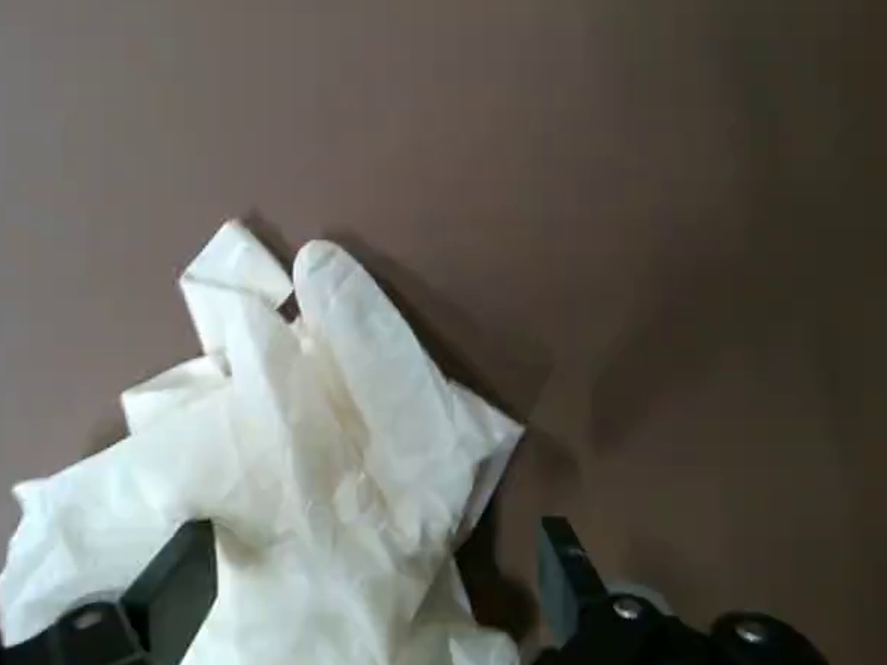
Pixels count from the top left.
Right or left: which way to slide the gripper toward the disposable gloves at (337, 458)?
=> left
